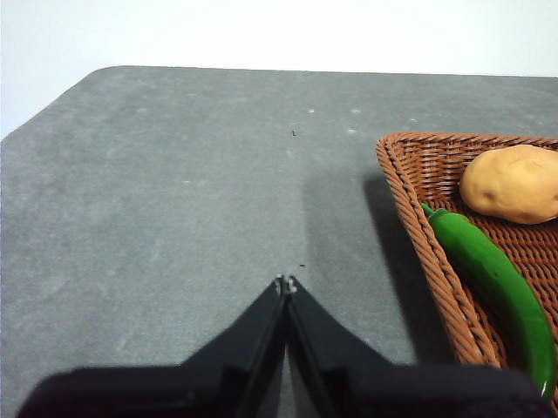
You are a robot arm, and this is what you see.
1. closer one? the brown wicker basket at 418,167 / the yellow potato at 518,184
Pretty sure it's the yellow potato.
